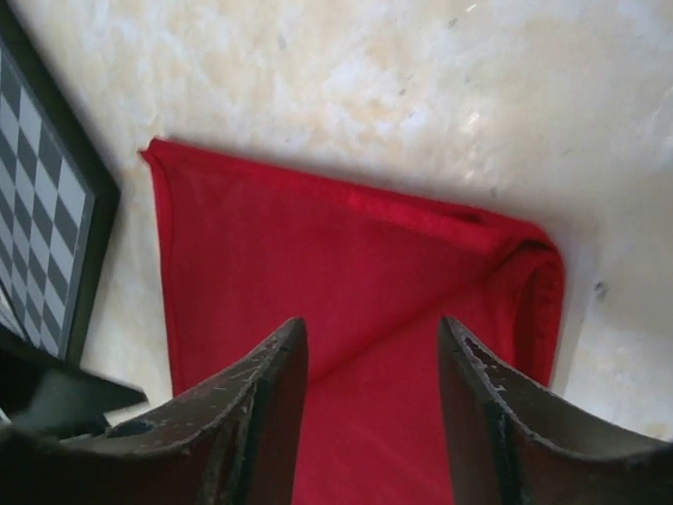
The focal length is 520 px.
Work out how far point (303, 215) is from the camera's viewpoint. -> 229 mm
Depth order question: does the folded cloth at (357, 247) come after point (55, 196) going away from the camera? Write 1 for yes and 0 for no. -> 0
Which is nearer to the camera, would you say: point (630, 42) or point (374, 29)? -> point (630, 42)
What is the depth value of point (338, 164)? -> 210 mm
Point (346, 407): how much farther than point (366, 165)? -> 44 mm
